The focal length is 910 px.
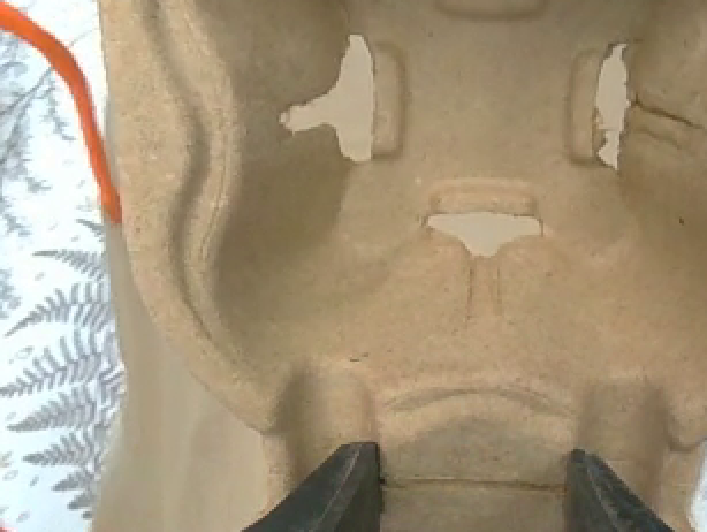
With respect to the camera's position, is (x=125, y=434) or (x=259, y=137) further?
(x=125, y=434)

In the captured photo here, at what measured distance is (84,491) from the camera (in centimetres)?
46.2

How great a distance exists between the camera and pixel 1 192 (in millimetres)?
496

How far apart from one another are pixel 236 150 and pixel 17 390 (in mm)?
385

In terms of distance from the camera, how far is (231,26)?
5.05 inches

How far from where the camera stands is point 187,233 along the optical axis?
132 millimetres

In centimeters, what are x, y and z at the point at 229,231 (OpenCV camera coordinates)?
(-1.8, -0.5, 13.6)

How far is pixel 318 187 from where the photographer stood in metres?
0.155

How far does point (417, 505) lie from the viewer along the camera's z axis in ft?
0.485

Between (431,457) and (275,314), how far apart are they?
34 millimetres

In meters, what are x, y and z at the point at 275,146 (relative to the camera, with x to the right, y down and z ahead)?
(-0.011, -0.018, 0.142)

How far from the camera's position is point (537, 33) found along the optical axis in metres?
0.148

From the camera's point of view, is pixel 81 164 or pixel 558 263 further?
pixel 81 164

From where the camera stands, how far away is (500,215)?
161 millimetres

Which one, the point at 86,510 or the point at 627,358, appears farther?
the point at 86,510

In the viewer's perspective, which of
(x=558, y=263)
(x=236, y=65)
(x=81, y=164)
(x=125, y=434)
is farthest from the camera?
(x=81, y=164)

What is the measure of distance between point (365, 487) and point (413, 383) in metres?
0.021

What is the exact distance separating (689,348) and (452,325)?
0.039 m

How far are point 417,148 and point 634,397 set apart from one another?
0.187 ft

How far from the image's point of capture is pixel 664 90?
0.458ft

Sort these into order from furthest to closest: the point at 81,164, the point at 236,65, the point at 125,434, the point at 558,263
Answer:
1. the point at 81,164
2. the point at 125,434
3. the point at 558,263
4. the point at 236,65

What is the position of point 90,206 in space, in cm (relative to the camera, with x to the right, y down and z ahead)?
(-13.3, -2.9, 49.1)
